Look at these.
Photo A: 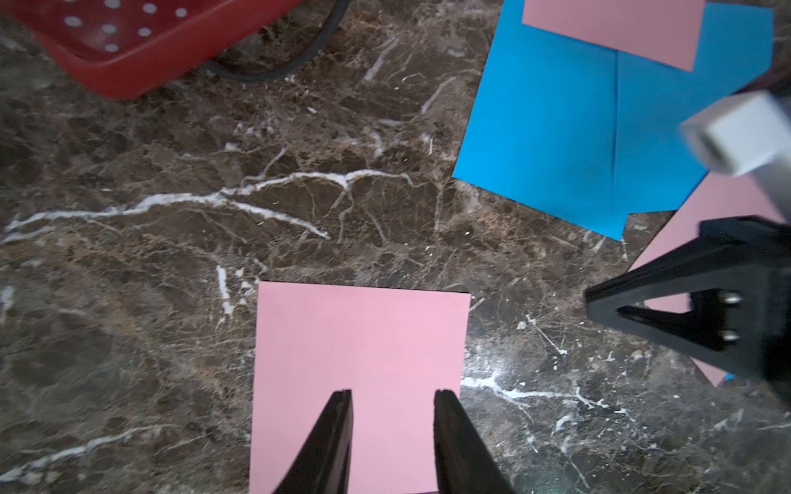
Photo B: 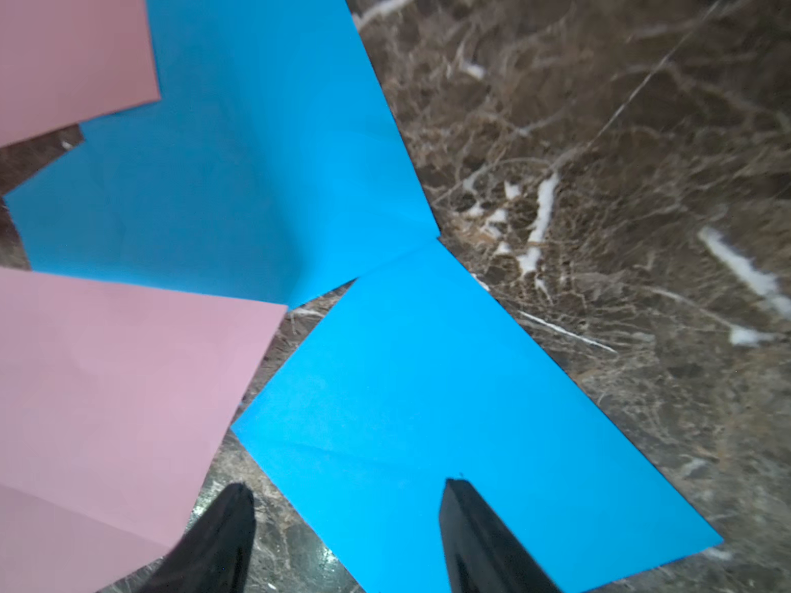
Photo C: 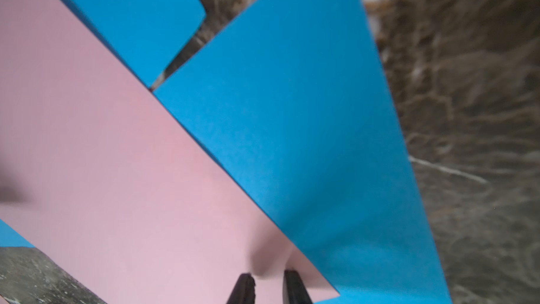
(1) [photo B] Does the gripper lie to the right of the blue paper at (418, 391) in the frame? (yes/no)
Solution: no
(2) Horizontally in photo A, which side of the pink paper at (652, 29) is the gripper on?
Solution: left
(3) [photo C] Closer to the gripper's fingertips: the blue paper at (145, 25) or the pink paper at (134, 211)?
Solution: the pink paper
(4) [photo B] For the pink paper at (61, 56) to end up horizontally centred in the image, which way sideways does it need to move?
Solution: right
